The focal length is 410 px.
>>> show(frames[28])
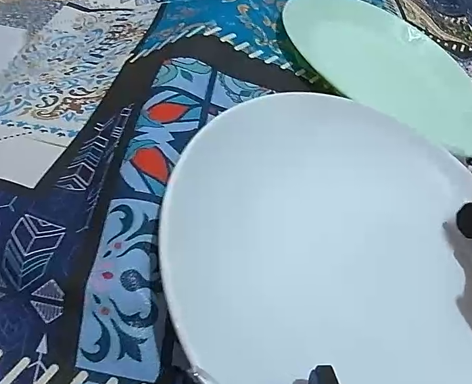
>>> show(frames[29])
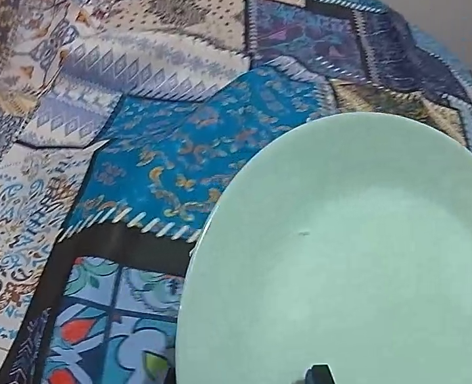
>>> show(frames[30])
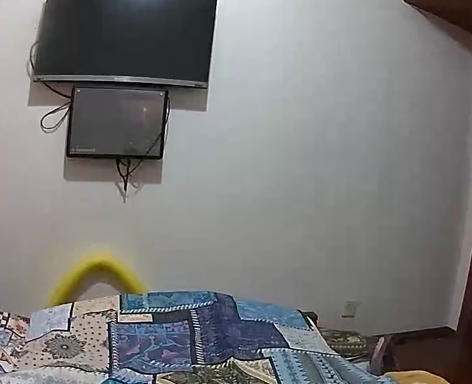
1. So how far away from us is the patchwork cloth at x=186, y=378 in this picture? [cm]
64.5 cm
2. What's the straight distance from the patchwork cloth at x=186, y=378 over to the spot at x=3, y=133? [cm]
136.9 cm
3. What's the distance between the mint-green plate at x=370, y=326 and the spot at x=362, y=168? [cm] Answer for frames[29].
5.8 cm
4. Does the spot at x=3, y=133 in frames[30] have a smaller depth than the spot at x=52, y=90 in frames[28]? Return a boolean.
false
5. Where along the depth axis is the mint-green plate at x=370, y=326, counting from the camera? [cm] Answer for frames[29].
13.1 cm
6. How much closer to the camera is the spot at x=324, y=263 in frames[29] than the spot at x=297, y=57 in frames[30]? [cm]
173.6 cm
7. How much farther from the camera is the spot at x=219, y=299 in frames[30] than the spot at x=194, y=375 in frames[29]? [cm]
92.2 cm
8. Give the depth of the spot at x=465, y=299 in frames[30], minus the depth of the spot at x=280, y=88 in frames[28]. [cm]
198.0 cm
